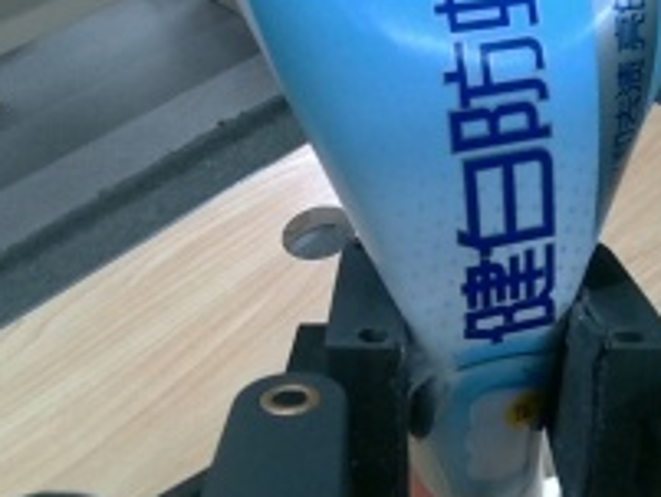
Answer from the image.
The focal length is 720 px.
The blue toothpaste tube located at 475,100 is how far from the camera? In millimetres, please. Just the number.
70
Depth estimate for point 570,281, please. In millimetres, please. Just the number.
80
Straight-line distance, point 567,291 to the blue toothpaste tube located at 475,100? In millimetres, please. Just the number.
26
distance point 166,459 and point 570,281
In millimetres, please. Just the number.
334
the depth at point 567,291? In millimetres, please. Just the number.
81
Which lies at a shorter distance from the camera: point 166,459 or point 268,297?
point 166,459
